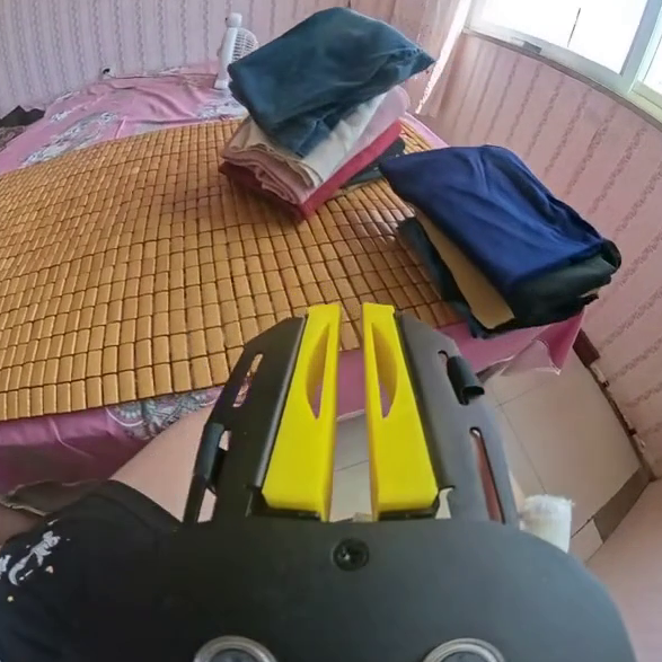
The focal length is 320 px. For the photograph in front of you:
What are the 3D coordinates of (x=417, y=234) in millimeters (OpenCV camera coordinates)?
(175, -196, 605)

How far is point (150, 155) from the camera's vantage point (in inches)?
30.70

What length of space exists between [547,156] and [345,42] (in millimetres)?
1278

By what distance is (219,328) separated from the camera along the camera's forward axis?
478 mm

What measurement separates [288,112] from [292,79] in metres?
0.09

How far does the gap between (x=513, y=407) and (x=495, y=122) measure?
4.957 feet

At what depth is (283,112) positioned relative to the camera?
1.562 feet

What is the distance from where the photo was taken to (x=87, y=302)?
472mm

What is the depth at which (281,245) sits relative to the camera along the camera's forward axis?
592 mm

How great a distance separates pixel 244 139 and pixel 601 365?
1.73 metres

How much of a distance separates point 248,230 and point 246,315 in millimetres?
209

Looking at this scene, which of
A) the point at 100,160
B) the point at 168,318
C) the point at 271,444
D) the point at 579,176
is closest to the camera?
the point at 271,444

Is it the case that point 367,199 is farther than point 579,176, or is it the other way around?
point 579,176

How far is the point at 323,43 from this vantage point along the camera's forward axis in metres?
0.46

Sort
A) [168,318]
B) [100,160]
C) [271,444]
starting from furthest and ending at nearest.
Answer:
[100,160], [168,318], [271,444]

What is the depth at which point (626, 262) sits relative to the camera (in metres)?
0.95

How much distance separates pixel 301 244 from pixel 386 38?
43.2 centimetres

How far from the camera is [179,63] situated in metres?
1.55

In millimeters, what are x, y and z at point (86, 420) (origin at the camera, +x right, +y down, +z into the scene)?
(-370, 139, 390)

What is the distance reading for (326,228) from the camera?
2.069 feet

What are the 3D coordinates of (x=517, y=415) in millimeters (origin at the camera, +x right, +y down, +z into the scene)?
(749, 356, 1128)

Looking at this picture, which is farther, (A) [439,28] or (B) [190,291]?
(A) [439,28]

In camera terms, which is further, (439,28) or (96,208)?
(439,28)
